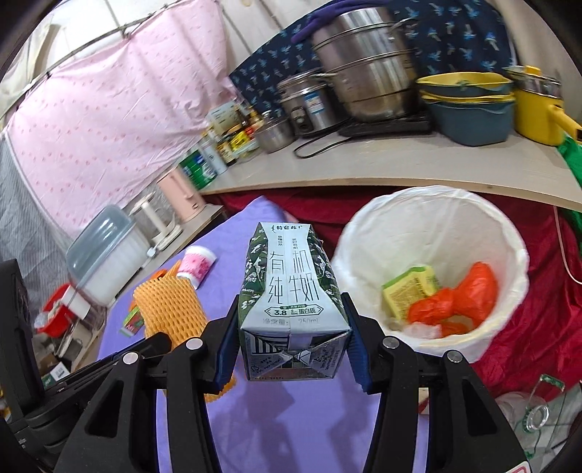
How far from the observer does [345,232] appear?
304 mm

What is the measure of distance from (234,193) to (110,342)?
2.348 ft

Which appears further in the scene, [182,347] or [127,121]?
[127,121]

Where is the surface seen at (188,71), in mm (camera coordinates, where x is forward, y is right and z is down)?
(877, -577, -966)

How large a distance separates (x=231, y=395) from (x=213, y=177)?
105.3 centimetres

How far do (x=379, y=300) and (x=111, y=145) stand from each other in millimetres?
1230

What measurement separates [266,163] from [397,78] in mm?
557

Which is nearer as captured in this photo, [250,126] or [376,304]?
[376,304]

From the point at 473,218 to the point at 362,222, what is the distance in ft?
0.589

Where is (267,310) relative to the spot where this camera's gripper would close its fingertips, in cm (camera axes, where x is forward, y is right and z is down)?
(-3.5, -1.2, -0.8)

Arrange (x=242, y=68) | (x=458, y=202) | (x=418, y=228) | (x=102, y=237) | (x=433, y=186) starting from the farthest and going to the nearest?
(x=242, y=68)
(x=102, y=237)
(x=418, y=228)
(x=433, y=186)
(x=458, y=202)

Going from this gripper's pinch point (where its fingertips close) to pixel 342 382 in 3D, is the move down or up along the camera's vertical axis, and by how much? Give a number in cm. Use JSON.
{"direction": "down", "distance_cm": 10.8}

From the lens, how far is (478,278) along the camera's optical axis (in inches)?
8.95

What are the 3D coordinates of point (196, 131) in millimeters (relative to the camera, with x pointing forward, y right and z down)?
(1093, -547, -645)

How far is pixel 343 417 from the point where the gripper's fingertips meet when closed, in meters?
0.147

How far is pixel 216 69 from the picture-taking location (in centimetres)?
97.6

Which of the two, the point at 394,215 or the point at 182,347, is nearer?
the point at 182,347

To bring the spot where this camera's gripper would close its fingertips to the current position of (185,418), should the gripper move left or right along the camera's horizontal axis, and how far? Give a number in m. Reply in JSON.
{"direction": "left", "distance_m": 0.030}

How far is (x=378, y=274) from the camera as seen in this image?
0.366 meters

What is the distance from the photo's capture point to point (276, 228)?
0.150 metres

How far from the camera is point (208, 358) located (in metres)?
0.071

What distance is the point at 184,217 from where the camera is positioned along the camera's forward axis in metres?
0.949

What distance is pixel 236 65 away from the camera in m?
1.049

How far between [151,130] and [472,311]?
1.335 meters

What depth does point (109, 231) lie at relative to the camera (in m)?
0.708

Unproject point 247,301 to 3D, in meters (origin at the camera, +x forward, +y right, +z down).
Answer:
(0.099, -0.020, 0.025)

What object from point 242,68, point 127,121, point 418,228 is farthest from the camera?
point 242,68
